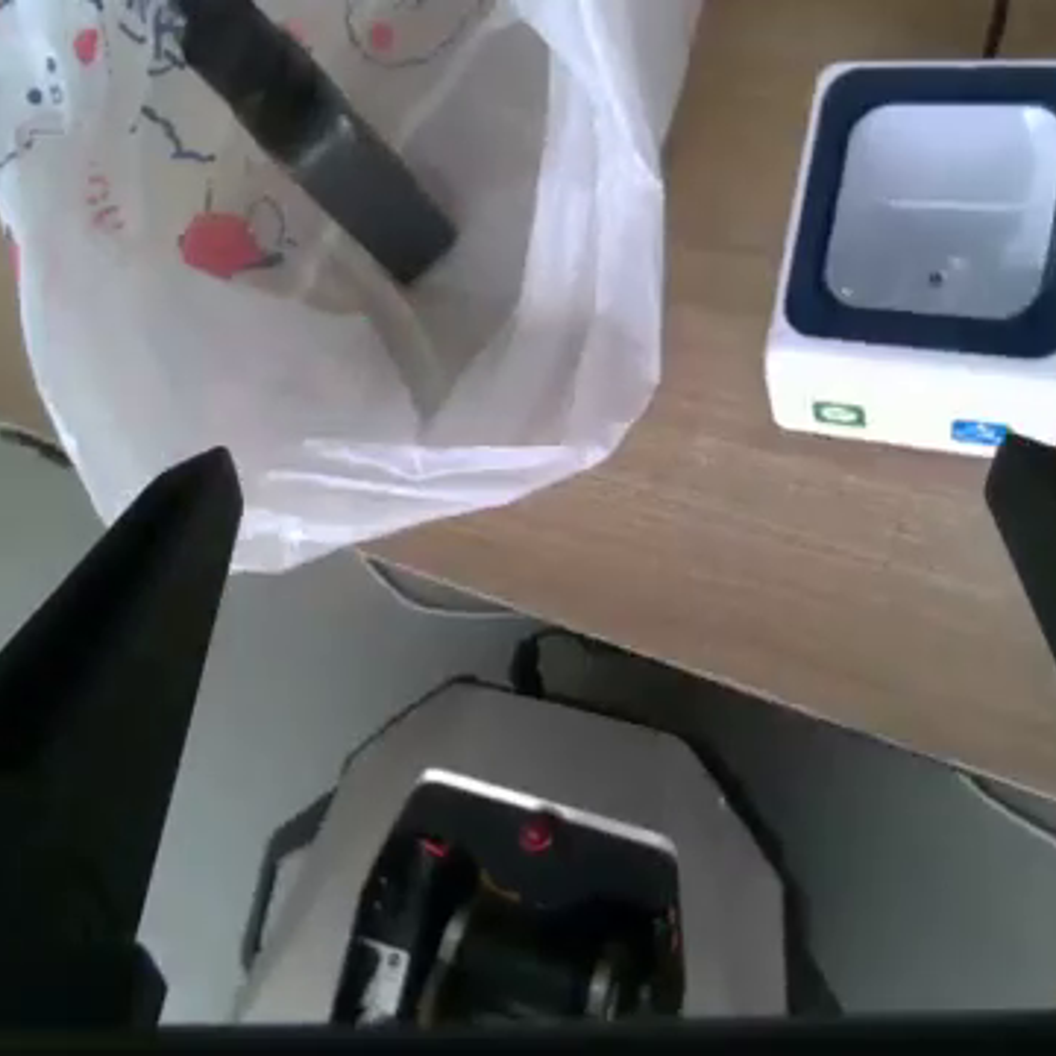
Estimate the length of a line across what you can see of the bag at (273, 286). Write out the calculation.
Physical span ≈ 22.0 cm
Opposite edges: (19, 286), (661, 286)
Span in pixels = 661 − 19 = 642 px
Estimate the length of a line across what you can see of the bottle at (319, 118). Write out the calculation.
Physical span ≈ 3.5 cm
Opposite edges: (273, 159), (344, 97)
Span in pixels = √((344 − 273)² + (159 − 97)²) = 94 px
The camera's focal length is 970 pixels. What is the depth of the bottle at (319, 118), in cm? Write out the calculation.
Distance = focal length × physical span / span in pixels = 970 × 3.5 / 94 = 36.1 cm
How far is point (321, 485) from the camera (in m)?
0.332
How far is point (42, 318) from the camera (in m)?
0.324
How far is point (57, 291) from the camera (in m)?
0.328
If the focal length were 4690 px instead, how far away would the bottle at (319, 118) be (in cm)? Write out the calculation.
Distance = focal length × physical span / span in pixels = 4690 × 3.5 / 94 = 174.6 cm
